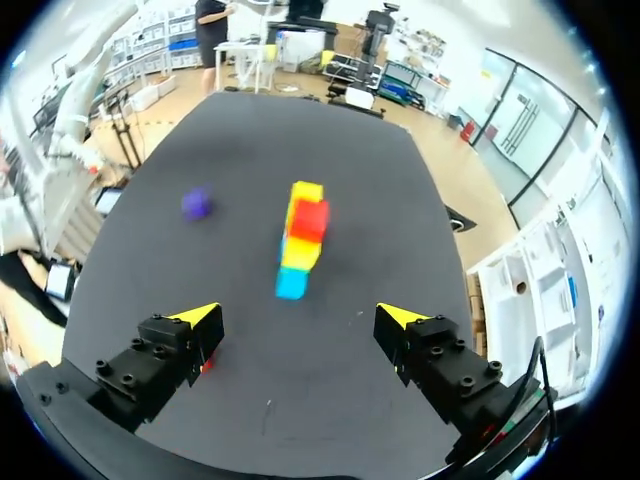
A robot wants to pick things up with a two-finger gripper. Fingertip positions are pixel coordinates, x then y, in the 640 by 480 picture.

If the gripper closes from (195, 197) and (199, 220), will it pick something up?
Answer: Yes

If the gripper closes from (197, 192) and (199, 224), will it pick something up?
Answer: Yes

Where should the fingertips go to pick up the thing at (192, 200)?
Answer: [[181, 215], [215, 202]]

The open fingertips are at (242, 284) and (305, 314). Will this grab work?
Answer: No

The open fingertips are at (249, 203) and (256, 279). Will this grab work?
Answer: No

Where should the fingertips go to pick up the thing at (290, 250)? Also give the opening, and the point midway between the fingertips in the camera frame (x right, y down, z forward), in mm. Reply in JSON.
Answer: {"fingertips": [[275, 239], [329, 251]], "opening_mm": 55, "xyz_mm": [-5, 12, 206]}

